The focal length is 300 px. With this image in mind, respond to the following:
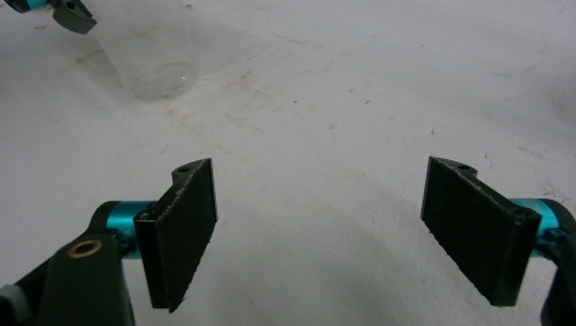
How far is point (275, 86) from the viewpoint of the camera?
19.8cm

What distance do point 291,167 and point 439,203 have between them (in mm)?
75

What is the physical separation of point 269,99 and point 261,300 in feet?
0.397

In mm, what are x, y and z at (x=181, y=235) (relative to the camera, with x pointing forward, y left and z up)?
(74, 27, -18)

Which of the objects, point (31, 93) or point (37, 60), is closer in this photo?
point (31, 93)

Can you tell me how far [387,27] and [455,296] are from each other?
21.8cm

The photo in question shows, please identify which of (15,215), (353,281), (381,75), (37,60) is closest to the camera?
(353,281)

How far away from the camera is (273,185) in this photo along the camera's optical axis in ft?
0.470

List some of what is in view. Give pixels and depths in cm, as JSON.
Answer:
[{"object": "cup", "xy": [152, 57], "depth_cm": 18.6}]

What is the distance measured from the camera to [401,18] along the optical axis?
26.0cm

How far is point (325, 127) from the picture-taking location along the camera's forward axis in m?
0.170

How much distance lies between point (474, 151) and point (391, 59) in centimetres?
9.6

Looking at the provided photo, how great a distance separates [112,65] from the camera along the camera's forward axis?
0.737ft

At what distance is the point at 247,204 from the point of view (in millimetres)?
137

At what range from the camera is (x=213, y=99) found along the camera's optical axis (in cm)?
19.1

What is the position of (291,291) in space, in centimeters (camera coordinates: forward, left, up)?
(11.0, -0.1, -4.8)

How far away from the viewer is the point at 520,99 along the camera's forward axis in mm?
179

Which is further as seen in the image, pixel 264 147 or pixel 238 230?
pixel 264 147
